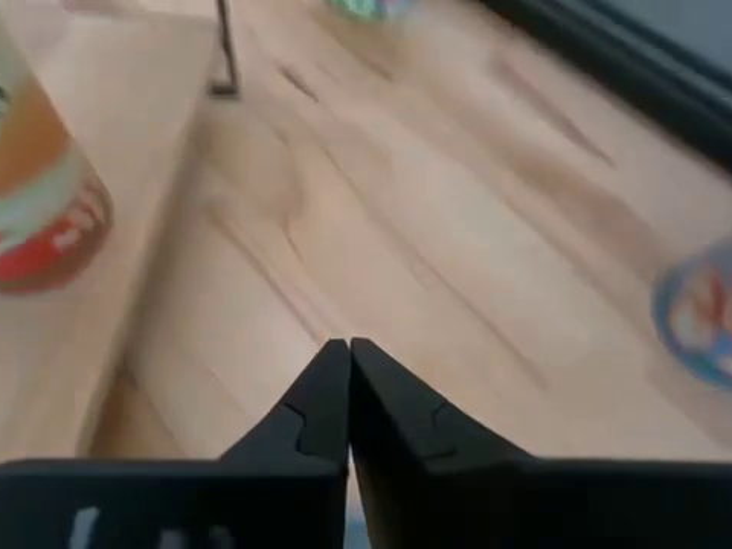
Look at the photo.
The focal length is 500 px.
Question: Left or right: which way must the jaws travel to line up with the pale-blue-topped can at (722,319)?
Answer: I'd say right.

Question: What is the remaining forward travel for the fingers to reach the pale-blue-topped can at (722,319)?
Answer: Around 82mm forward.

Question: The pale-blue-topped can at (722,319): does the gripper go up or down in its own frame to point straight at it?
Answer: Go down.

